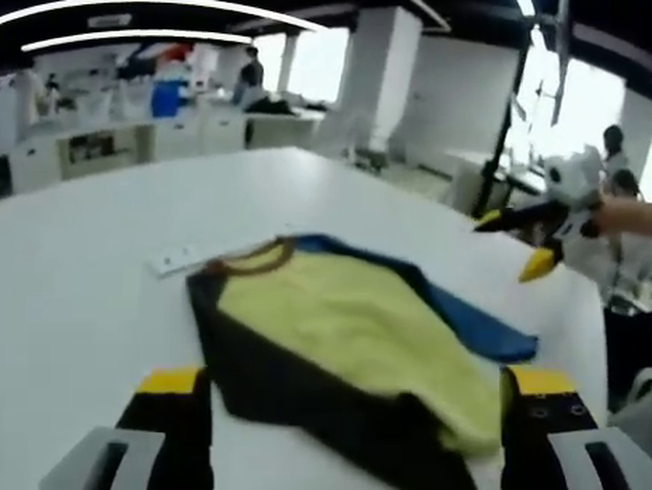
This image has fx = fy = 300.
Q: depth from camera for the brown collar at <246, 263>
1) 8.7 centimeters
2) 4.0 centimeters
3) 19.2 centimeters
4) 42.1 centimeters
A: 4)
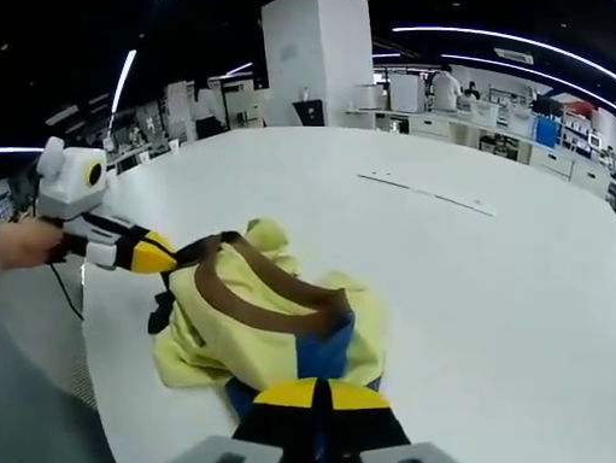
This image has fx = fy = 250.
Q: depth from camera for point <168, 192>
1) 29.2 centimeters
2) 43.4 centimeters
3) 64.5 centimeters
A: 3)
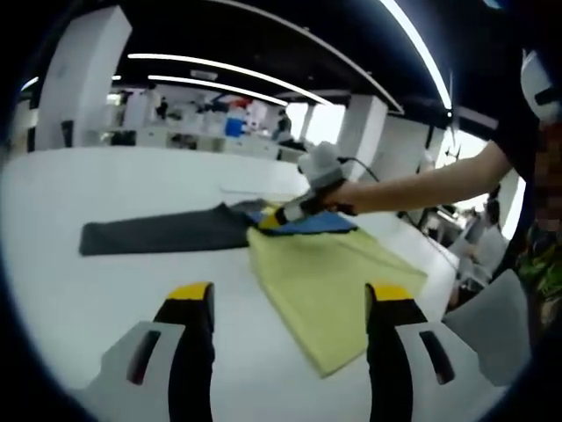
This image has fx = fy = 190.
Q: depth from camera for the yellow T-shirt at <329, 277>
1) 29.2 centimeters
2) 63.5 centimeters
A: 1)
